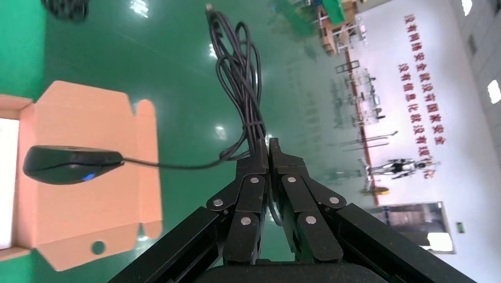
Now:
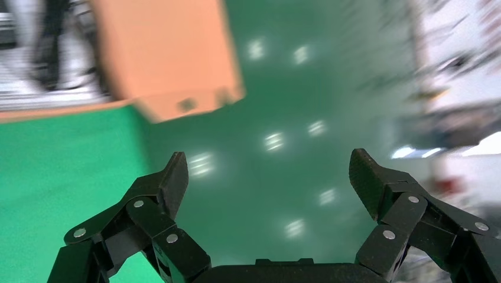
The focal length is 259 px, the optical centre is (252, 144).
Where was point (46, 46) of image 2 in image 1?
out of view
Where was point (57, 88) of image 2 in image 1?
out of view
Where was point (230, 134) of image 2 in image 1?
hidden
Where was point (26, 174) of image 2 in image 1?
out of view
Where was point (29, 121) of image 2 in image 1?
out of view
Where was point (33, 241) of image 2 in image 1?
out of view
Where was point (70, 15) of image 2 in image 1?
out of view
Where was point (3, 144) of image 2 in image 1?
out of view
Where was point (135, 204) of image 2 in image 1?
on the gripper
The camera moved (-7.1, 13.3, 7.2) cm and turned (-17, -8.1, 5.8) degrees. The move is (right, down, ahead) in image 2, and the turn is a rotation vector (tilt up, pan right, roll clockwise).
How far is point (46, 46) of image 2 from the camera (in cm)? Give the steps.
Match in image 1: out of view, so can't triangulate
Depth by eye: about 37.1 cm
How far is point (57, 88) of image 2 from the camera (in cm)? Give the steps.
Match in image 1: out of view, so can't triangulate
Depth by eye: about 37.6 cm
